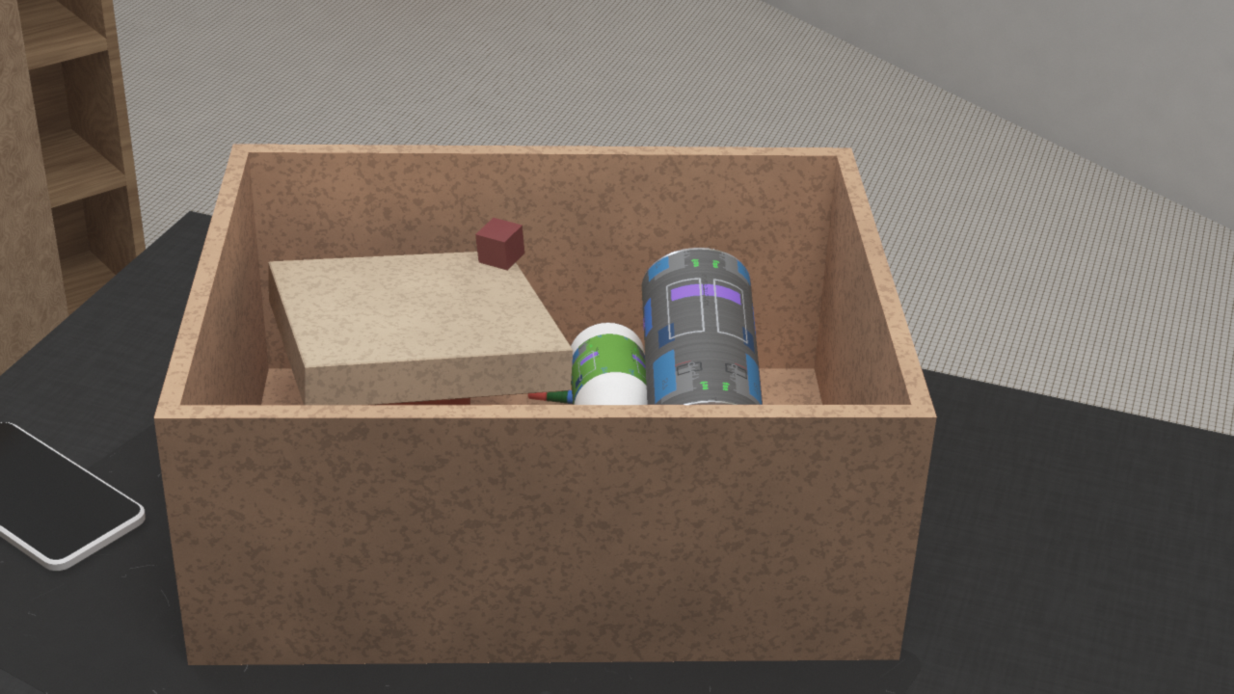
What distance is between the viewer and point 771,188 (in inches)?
47.12

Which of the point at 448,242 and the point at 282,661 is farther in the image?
the point at 448,242

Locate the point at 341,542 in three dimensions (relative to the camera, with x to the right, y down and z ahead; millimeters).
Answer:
(-147, 104, 976)

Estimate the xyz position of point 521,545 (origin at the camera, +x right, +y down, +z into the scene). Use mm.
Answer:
(-51, 106, 982)

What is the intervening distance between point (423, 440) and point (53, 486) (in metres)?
0.320

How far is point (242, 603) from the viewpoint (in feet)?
3.271

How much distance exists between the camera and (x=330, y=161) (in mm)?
1173

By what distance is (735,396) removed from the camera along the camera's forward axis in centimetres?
102.0

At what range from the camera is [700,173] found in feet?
3.900

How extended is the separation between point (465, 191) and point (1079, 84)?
2570mm

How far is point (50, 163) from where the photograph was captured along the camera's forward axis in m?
2.274

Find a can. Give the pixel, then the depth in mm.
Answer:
[700, 331], 1045 mm

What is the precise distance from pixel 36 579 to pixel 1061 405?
0.678 m

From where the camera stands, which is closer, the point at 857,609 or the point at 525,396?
the point at 857,609

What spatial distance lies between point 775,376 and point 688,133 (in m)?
2.390

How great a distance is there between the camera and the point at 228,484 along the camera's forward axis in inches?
37.46

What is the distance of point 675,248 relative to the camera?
1.219m

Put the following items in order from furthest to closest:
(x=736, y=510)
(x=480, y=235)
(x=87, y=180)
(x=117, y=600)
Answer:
(x=87, y=180) → (x=480, y=235) → (x=117, y=600) → (x=736, y=510)
